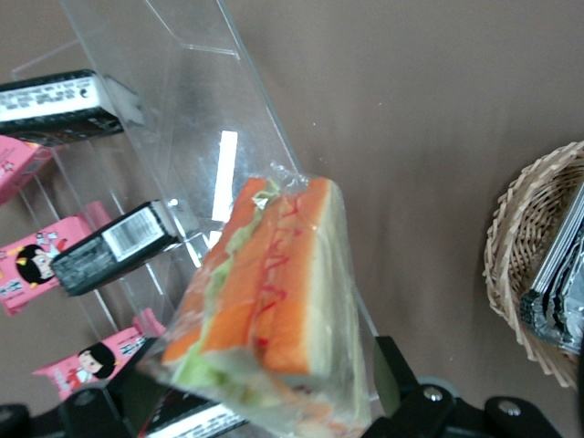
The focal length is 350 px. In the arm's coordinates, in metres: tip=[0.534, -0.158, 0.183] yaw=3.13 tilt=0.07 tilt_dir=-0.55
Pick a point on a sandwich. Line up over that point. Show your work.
Sandwich: pixel (264, 300)
Going straight down, the gripper lands at: (274, 340)
Offset right in the picture ≈ 0.005 m (as if seen from straight overhead; perspective puts the point's pixel left of the landing spot)
Offset up in the picture ≈ 0.035 m
Picture right, in the arm's axes = (cos(yaw), sin(yaw)) = (cos(3.13), sin(3.13)) = (-1.000, 0.012)
Picture up, in the arm's axes = (-sin(yaw), cos(yaw)) = (-0.012, -1.000)
Move = offset right × picture right + offset up × picture up = 0.005 × (-1.000, 0.012) + 0.035 × (-0.012, -1.000) = (-0.005, -0.035) m
New position = tip + move = (0.534, -0.158) + (-0.005, -0.035) = (0.529, -0.193) m
Distance to move = √((-0.005)² + (-0.035)²) = 0.035 m
Lined up before the move (within 0.02 m)? 0.035 ≥ 0.02, so no
